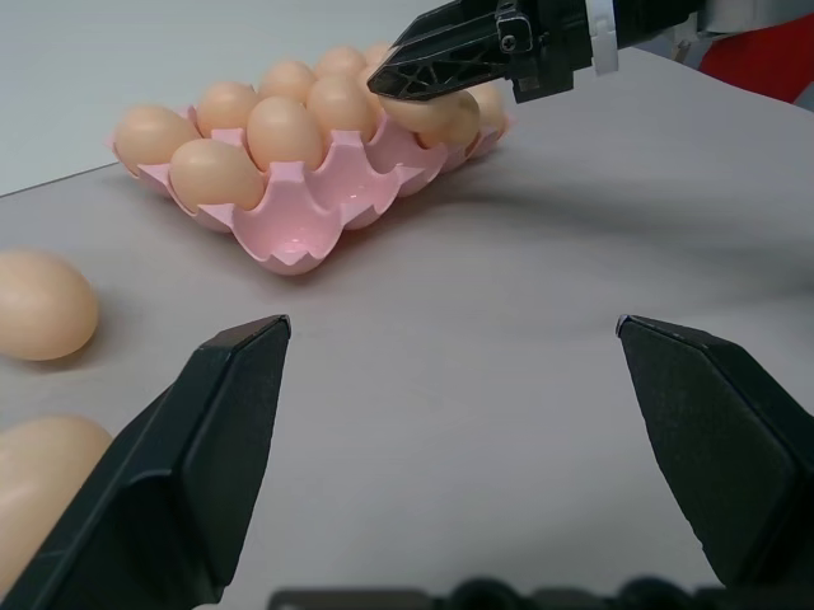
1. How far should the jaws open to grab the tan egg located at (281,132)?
Maybe 3.8 centimeters.
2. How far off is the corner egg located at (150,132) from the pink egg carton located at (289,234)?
It's about 8.4 centimeters.
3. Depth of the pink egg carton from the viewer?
The depth is 25.0 centimeters.
